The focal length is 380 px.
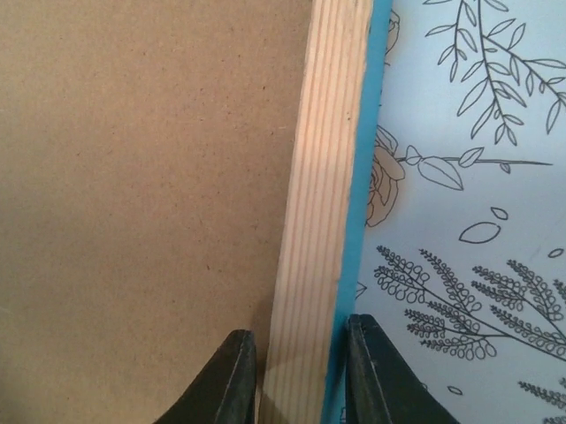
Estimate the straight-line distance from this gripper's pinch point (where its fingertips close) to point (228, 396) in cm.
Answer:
3.6

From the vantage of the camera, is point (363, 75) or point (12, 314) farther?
point (12, 314)

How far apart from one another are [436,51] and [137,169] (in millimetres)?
91

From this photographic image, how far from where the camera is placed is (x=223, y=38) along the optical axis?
0.358 feet

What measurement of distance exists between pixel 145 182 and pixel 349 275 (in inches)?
2.66

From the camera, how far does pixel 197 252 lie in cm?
10.7

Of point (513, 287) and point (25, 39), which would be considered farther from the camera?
point (25, 39)

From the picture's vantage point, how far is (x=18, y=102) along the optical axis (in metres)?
0.14

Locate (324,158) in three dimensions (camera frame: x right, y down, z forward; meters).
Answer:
(0.009, -0.012, 0.087)

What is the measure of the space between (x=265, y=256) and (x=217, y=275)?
15 mm

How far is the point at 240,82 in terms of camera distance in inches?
4.15

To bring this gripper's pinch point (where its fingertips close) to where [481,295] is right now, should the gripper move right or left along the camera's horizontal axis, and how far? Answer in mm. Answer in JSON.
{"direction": "right", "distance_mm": 46}

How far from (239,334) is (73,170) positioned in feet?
0.28

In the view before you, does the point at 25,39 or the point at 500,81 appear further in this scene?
the point at 25,39

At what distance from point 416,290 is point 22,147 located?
0.476 ft

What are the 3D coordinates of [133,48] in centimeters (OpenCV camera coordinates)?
(-4.8, -5.3, 12.2)

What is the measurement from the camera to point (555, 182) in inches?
3.34

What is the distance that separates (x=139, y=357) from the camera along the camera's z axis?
0.367 ft

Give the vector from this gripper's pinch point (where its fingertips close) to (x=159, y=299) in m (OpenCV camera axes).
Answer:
(-0.037, -0.009, 0.016)

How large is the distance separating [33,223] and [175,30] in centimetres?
8.5

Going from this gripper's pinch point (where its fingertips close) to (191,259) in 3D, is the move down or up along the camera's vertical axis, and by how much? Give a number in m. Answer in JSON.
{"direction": "up", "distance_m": 0.021}

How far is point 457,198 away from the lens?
92 millimetres

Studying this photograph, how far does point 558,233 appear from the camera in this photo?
0.08 meters

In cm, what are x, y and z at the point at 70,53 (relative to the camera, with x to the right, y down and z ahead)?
(-7.6, -5.7, 13.3)

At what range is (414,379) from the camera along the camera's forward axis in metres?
0.06
